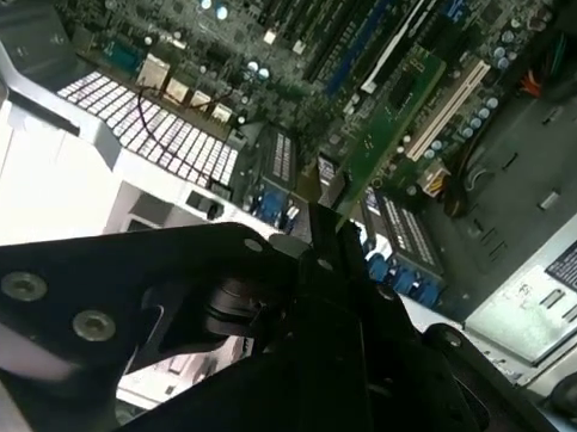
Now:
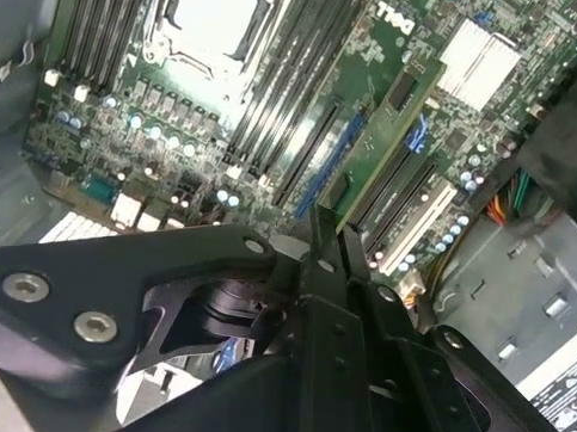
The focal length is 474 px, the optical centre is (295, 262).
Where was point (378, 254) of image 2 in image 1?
[405, 138]
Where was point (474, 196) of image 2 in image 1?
[505, 75]
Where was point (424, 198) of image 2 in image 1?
[456, 75]
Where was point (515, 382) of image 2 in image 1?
[561, 223]
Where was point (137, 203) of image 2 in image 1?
[165, 66]
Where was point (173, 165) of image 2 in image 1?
[202, 33]
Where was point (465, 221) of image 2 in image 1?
[494, 103]
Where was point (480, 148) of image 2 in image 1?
[514, 23]
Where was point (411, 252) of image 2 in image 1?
[438, 138]
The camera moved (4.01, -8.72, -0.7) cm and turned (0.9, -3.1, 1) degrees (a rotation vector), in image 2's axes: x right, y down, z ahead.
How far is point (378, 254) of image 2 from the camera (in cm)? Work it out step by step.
In image 1: (405, 138)
Lens distortion: small
Without the rotation = (405, 138) rotated by (-0.9, 3.1, -1) degrees = (430, 142)
Shift in y = 142 - 254 = -112 px
Pixels from centre = 142 - 262 = -120 px
Depth = (focal length × move down - pixels from centre × move ahead) / shift = (474 × (-8.72) - (-120) × (-0.7)) / (-112) = (-4133.28 - 84) / (-112) = -4217.28 / (-112) = 37.7 cm
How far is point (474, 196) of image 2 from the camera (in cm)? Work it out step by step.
In image 1: (505, 75)
Lens distortion: small
Without the rotation = (505, 75) rotated by (-0.9, 3.1, -1) degrees = (532, 75)
Shift in y = 75 - 196 = -121 px
Pixels from centre = 75 - 262 = -187 px
Depth = (focal length × move down - pixels from centre × move ahead) / shift = (474 × (-8.72) - (-187) × (-0.7)) / (-121) = (-4133.28 - 130.9) / (-121) = -4264.18 / (-121) = 35.2 cm
